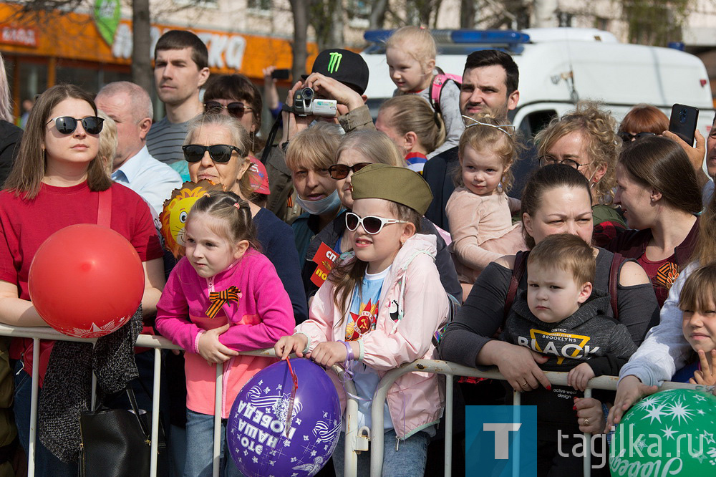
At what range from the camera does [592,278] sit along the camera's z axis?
5.97m

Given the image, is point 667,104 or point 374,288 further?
point 667,104

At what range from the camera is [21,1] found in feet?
74.9

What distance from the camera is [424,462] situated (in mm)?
6586

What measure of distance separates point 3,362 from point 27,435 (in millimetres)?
364

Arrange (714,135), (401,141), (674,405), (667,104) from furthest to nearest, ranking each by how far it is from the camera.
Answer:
(667,104) → (401,141) → (714,135) → (674,405)

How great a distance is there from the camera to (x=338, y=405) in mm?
6250

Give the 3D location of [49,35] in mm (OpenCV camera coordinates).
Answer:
(-6701, -4413, 34656)

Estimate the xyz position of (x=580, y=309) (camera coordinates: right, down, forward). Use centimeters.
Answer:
(83, 26, 596)

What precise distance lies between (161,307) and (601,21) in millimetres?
36038

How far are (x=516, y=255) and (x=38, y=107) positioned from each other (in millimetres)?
2482

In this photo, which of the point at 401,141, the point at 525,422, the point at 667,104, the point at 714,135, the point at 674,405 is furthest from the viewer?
the point at 667,104

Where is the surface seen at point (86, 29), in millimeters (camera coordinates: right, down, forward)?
(-6402, -4947, 37656)

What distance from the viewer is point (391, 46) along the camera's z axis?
11172 mm

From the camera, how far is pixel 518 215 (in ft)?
28.7

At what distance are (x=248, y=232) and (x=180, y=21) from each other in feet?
110

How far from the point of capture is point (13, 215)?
7219 mm

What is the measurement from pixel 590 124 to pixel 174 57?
401 centimetres

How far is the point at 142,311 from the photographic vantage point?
747 cm

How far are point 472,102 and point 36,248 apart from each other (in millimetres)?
3899

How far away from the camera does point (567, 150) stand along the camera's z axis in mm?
8508

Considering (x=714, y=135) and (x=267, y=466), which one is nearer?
(x=267, y=466)
